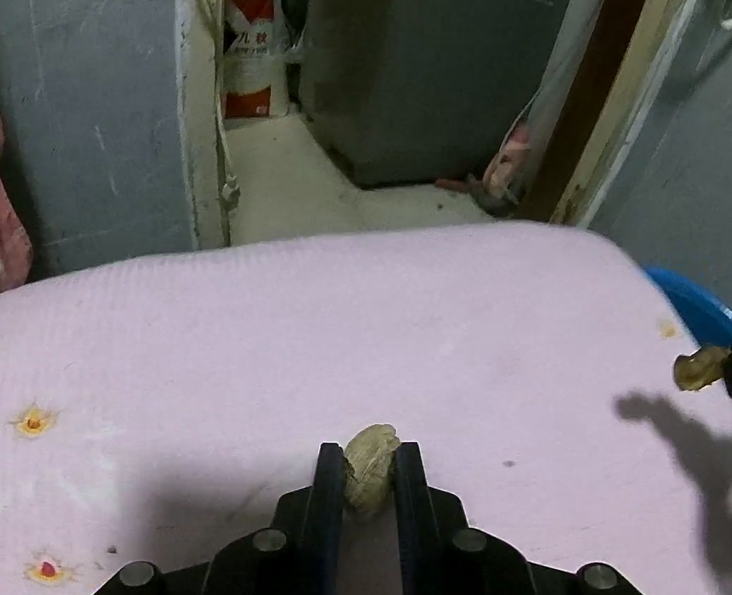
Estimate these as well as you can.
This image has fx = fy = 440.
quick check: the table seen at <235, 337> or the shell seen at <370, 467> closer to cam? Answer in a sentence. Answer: Of the two, the table seen at <235, 337> and the shell seen at <370, 467>, the one nearest the camera is the shell.
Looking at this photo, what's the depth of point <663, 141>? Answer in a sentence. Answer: The estimated depth of point <663, 141> from the camera is 69.2 cm.
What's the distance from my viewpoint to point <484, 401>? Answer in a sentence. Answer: The distance between the lens and point <484, 401> is 14.5 cm.
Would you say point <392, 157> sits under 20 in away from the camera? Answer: no
